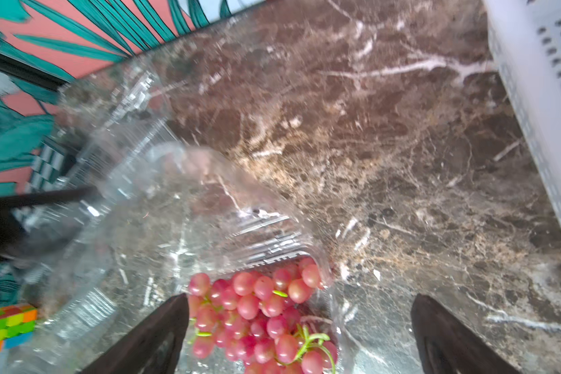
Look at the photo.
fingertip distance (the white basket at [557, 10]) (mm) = 275
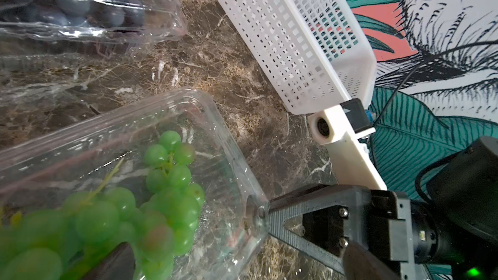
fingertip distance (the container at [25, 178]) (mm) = 147
